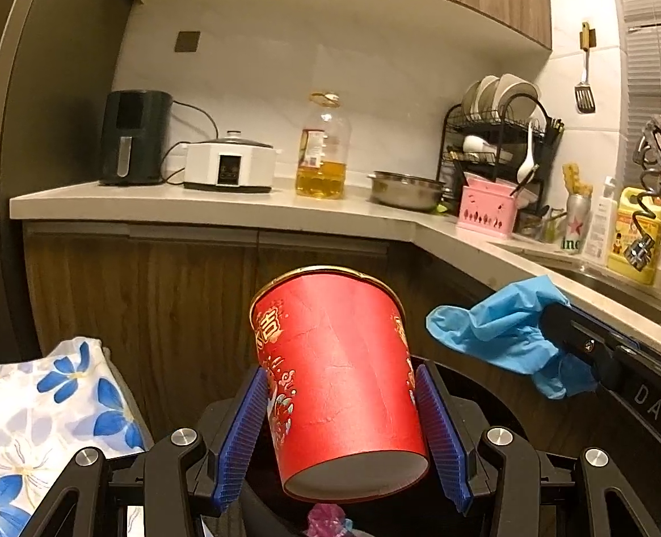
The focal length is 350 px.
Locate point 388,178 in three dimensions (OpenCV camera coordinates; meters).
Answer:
(0.192, -0.299, 1.113)

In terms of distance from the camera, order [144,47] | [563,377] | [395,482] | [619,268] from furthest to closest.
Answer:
[144,47] > [619,268] > [563,377] > [395,482]

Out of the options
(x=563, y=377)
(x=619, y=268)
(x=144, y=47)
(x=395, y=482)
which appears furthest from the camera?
(x=144, y=47)

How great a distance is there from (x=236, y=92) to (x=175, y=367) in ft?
3.11

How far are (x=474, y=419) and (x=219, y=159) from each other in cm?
92.7

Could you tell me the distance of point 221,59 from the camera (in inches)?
41.90

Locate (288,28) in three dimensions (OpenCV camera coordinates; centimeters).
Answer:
(-16.6, -91.2, 107.3)

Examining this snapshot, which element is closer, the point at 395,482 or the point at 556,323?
the point at 395,482

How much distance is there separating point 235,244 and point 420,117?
3.162 ft

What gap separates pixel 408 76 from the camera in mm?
1211

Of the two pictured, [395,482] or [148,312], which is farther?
[148,312]

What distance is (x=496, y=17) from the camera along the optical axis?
848 millimetres

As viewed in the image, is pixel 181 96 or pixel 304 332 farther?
pixel 181 96

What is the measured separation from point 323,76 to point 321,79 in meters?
0.01

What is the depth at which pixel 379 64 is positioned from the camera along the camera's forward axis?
1.18 m

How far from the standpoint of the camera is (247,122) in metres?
1.15

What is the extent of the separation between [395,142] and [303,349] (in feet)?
4.30

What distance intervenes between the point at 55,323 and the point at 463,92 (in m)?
1.66

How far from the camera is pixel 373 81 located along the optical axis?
1195 mm

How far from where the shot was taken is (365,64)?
1.17m

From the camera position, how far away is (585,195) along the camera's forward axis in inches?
31.19

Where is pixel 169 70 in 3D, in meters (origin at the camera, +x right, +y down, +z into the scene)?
(-0.599, -0.741, 1.033)

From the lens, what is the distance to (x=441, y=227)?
0.74 m
